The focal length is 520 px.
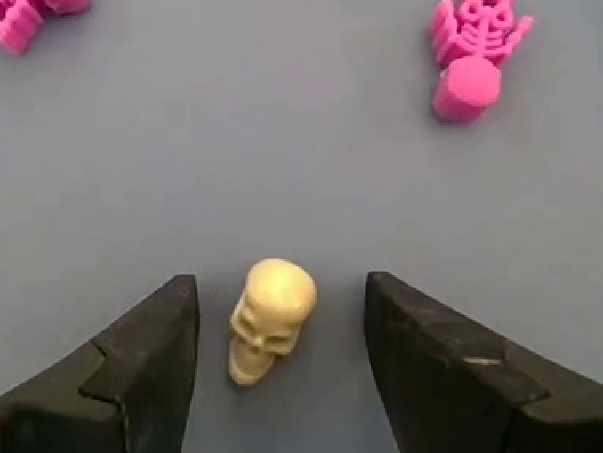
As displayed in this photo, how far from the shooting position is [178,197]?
113mm

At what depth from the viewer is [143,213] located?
0.111m

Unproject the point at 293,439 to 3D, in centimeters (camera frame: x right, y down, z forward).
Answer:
(-0.2, 4.3, 10.8)

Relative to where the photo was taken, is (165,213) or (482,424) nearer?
(482,424)

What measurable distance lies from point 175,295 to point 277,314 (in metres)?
0.022

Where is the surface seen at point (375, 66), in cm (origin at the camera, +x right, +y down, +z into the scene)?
(1.7, -3.7, 12.2)

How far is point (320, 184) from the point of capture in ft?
0.382

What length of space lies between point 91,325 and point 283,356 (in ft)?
0.135

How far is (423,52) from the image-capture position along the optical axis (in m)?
0.123

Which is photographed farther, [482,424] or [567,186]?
[567,186]

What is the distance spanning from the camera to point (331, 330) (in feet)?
0.367

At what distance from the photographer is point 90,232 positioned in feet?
0.359

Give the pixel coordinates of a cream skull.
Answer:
(269, 316)

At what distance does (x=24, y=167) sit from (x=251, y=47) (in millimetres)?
59

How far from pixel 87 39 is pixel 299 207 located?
64mm

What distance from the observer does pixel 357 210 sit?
0.381ft

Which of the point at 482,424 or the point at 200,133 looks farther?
the point at 200,133

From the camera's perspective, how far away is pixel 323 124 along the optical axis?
11.8 cm
